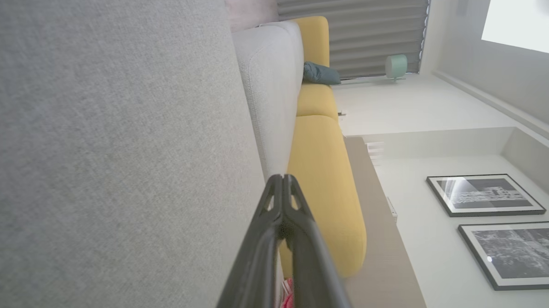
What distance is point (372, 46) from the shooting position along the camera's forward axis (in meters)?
3.39

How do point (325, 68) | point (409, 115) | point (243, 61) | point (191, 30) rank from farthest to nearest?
point (325, 68) > point (409, 115) > point (243, 61) > point (191, 30)

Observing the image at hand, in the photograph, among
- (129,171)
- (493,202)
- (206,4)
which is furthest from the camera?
(493,202)

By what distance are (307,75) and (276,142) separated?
1859 mm

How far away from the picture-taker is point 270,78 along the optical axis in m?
0.72

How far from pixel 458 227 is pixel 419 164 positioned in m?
0.76

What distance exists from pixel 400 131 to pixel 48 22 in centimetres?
224.0

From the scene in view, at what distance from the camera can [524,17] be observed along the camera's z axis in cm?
201.6

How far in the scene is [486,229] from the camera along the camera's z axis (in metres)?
1.26

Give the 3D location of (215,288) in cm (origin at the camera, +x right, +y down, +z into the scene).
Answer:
(-6.6, 15.2, 24.6)

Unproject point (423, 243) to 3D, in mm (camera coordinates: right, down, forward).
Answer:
(903, 548, 1297)

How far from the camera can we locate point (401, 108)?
241.8 cm

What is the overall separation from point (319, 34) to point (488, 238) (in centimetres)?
244.9

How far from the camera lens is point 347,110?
2546 millimetres

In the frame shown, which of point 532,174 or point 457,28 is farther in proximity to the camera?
point 457,28

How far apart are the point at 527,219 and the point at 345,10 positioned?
3201 millimetres

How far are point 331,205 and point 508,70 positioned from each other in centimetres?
263.7

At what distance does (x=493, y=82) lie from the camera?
2296 millimetres

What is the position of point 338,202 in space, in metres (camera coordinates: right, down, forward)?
(0.264, 0.199, 0.911)

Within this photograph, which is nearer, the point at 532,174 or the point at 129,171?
the point at 129,171

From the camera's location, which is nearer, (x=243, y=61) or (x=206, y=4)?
(x=206, y=4)

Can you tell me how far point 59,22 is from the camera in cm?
11.6

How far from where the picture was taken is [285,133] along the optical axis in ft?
3.02
